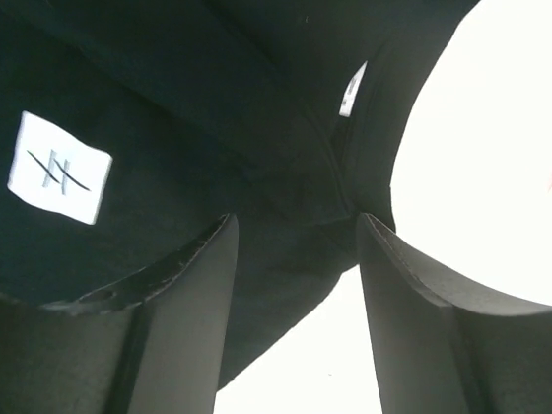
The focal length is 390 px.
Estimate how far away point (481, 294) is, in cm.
8.0
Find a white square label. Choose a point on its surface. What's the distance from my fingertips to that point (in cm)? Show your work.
Where the fingertips would meet: pixel (294, 232), depth ≈ 14.9 cm
White square label: pixel (57, 167), depth ≈ 20.6 cm
Forward = object depth − fingertip depth = 20.6 − 14.9 = 5.7 cm
Right of the fingertips ≈ -12.8 cm
Down from the fingertips ≈ -2.8 cm
Straight-line distance = √(forward² + right² + down²) = √(5.7² + (-12.8)² + (-2.8)²) = 14.3 cm
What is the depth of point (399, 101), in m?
0.21
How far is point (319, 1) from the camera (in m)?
0.19
